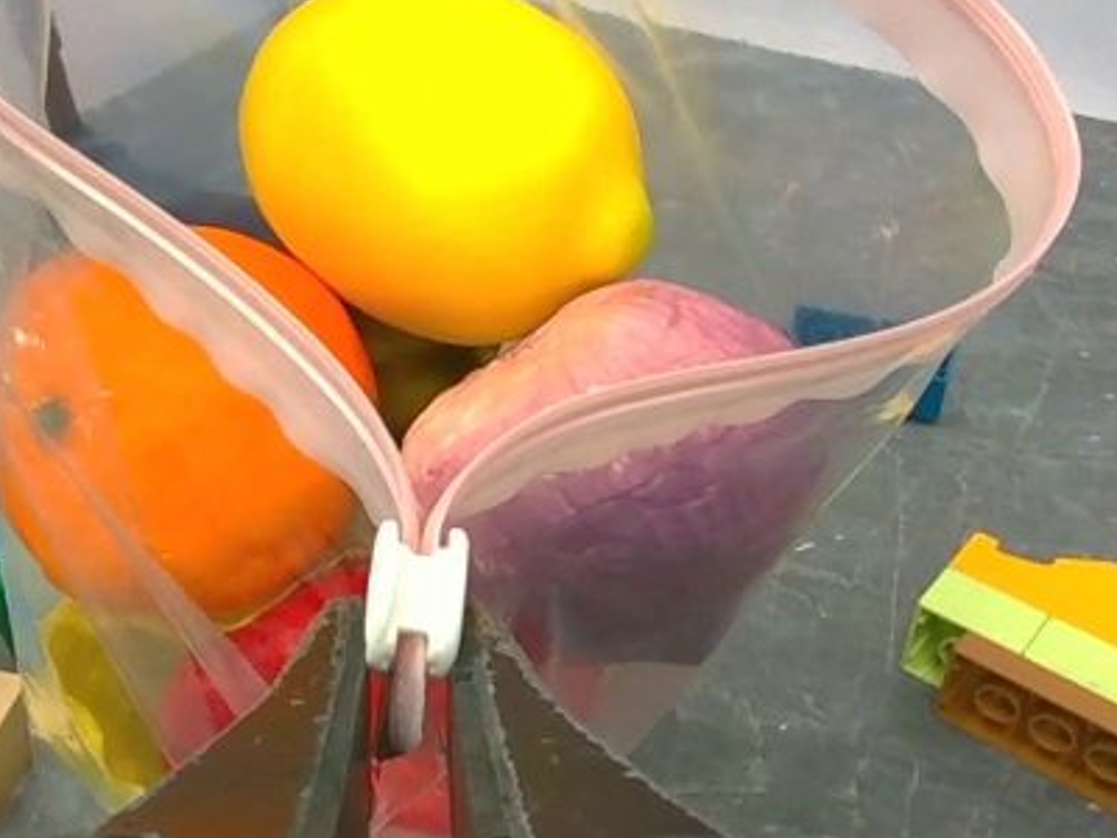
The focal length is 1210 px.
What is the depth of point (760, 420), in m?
0.148
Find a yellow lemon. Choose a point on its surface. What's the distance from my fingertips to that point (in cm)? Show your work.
Where the fingertips would meet: at (411, 623), depth ≈ 15.0 cm
Yellow lemon: at (442, 149), depth ≈ 19.0 cm
Forward = object depth − fingertip depth = 19.0 − 15.0 = 4.0 cm
Right of the fingertips ≈ 0.4 cm
Down from the fingertips ≈ -7.0 cm
Total distance = √(forward² + right² + down²) = √(4.0² + 0.4² + (-7.0)²) = 8.1 cm
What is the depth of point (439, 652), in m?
0.126
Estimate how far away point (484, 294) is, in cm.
19.6
